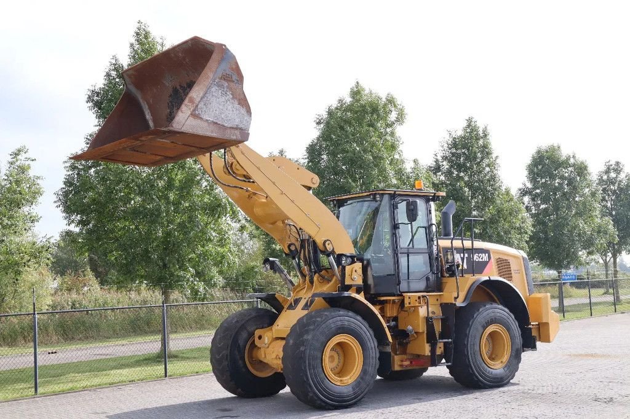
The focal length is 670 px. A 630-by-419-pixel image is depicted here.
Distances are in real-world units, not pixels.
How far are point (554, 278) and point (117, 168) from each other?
3194 cm

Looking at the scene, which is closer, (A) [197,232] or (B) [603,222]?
(A) [197,232]

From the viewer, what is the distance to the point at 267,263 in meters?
10.7

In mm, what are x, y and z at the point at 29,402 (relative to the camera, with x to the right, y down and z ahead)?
(-4609, 3118, 10898)

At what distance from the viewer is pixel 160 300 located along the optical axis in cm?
2753

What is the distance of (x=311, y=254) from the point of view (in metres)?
10.3

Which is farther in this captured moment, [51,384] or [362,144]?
[362,144]

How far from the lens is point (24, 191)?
21703 mm

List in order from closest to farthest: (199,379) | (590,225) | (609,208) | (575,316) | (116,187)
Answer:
(199,379) < (116,187) < (575,316) < (590,225) < (609,208)

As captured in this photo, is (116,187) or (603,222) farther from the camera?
(603,222)

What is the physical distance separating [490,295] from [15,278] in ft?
54.1

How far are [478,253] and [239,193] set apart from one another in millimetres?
4232

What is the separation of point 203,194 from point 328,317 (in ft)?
28.1

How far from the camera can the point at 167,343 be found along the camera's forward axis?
1422cm

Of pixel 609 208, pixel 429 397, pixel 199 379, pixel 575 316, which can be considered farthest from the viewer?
pixel 609 208

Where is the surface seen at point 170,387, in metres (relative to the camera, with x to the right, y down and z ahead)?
(-2.58, 3.17, 12.00)

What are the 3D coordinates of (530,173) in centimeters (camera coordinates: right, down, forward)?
(1119, -187, 3500)

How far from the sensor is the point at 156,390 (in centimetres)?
1166

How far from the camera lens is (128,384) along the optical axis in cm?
1253

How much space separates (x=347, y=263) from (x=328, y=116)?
12.7 meters

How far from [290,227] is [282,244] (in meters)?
0.35

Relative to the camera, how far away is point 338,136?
2131 cm

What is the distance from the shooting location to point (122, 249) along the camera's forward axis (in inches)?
632
